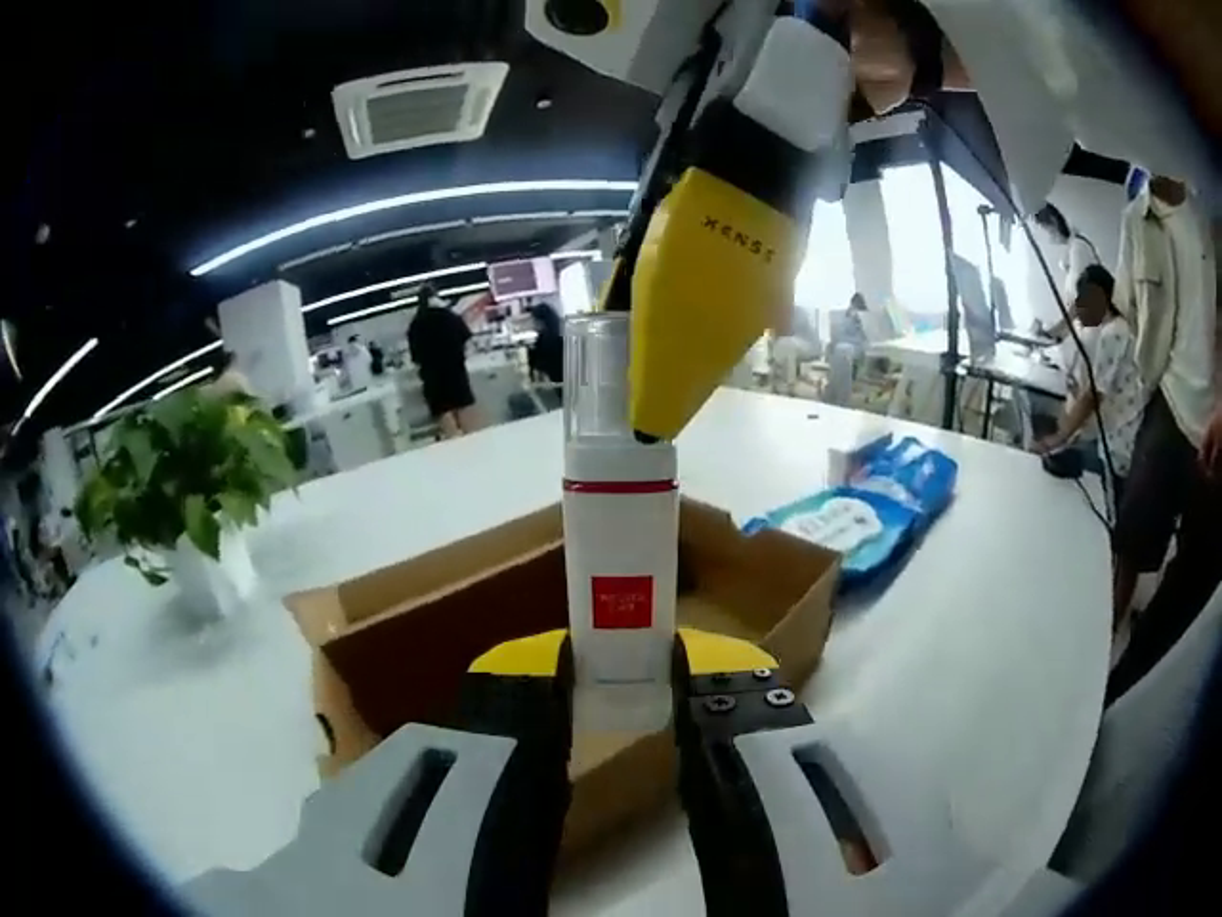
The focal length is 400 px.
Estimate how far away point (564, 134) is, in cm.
284.5
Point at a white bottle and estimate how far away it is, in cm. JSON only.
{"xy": [621, 488], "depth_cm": 9.5}
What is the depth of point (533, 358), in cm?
285.1
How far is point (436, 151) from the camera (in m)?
2.456
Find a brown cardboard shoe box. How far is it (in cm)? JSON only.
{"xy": [396, 635], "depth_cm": 20.4}
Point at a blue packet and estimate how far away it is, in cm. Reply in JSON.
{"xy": [871, 516], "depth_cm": 32.8}
